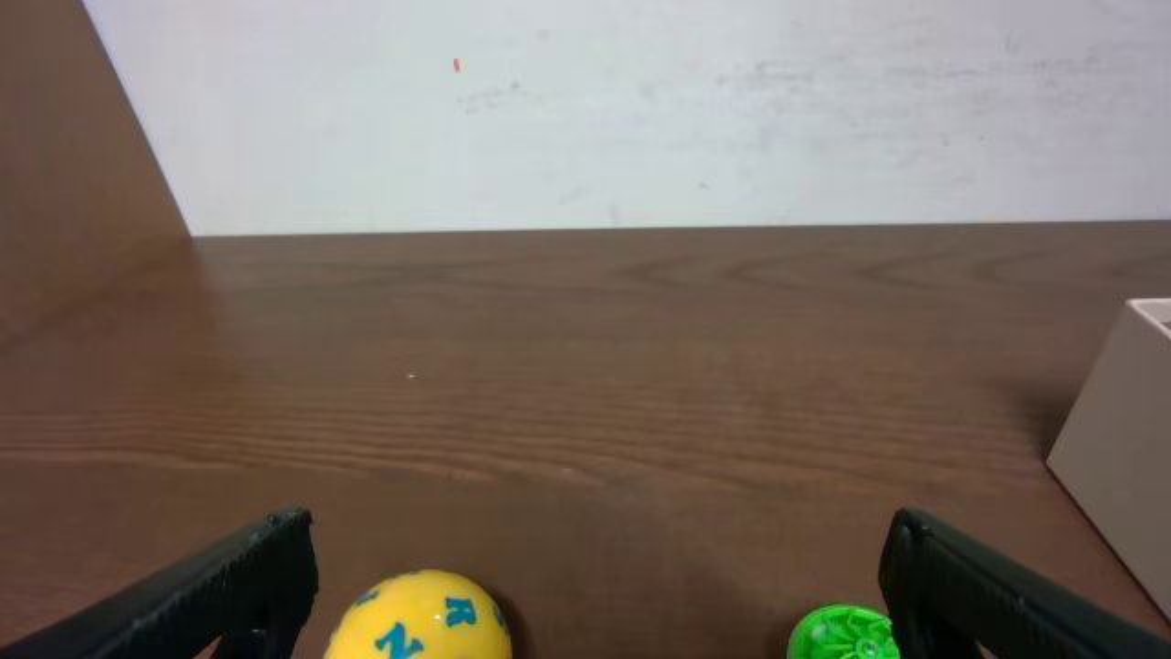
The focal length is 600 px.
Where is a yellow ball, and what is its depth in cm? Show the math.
Position in the image: (425, 615)
Edges: (346, 614), (500, 614)
Span in the image = 500 - 346 = 154 px
Actual span ~ 5.3 cm
Depth = focal length * actual span / span in the image = 600 * 5.3 / 154 = 20.6 cm
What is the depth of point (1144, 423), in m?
0.251
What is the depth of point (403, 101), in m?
0.557
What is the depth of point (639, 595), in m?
0.268
